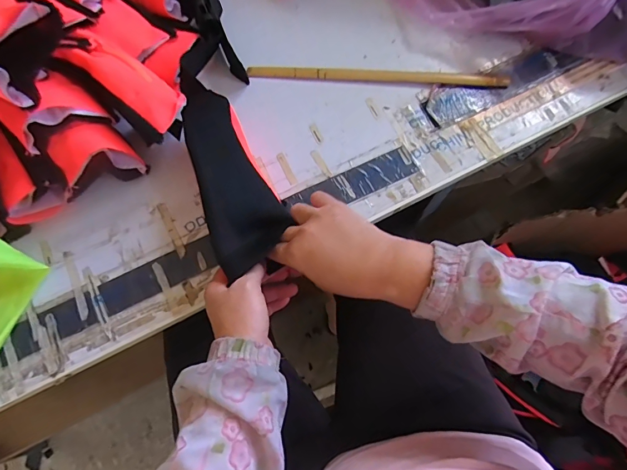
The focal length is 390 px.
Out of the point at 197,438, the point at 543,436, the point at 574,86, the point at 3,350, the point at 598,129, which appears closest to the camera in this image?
the point at 197,438

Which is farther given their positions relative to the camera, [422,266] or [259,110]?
[259,110]

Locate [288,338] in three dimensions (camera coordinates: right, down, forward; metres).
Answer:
(-0.071, 0.292, 1.111)

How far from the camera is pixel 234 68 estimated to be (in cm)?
50.5

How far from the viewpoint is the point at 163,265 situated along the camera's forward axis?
1.453 ft

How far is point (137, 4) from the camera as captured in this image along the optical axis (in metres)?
0.485

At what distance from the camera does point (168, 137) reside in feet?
1.533

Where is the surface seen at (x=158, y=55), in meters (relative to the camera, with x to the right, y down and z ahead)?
(-0.188, -0.218, 0.477)

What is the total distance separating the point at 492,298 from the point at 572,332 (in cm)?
5.9

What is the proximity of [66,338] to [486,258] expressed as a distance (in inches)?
16.65

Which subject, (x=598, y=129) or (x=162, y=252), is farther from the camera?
(x=598, y=129)

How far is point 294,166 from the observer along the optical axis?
18.91 inches

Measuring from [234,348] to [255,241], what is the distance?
0.114 meters

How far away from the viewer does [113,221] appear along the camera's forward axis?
460 mm

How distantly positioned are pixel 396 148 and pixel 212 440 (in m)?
0.369

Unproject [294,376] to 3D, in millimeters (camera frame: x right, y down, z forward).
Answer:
(-25, 183, 506)

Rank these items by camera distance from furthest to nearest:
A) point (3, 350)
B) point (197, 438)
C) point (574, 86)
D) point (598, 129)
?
point (598, 129) > point (574, 86) > point (3, 350) > point (197, 438)

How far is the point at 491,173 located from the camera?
2.533 ft

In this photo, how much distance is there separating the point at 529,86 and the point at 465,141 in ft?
0.396

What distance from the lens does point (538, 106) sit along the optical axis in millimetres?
502

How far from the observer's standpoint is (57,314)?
42.6cm

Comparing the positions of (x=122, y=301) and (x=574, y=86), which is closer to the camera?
(x=122, y=301)

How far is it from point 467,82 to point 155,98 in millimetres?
384
